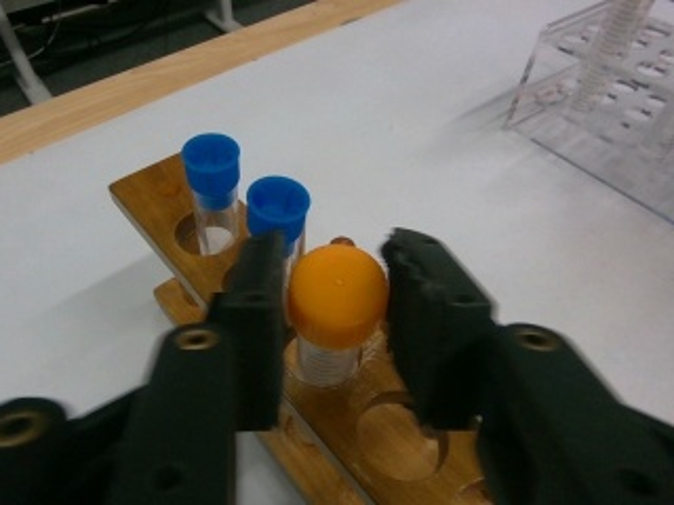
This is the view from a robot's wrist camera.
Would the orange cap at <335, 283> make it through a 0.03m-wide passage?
Yes.
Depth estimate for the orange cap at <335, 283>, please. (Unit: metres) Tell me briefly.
Close to 0.084m.
